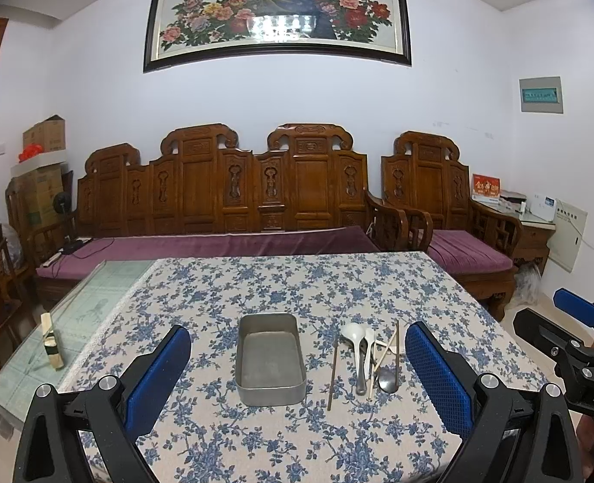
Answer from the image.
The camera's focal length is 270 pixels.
In this image, the depth of the empty rectangular metal tray at pixel 270,361 is roughly 0.50 m.
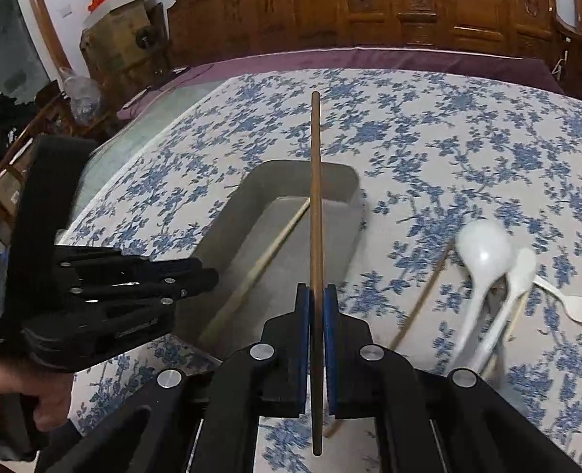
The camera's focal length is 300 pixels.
In this image, the depth of the large white plastic spoon at pixel 482,253 is roughly 0.20 m.
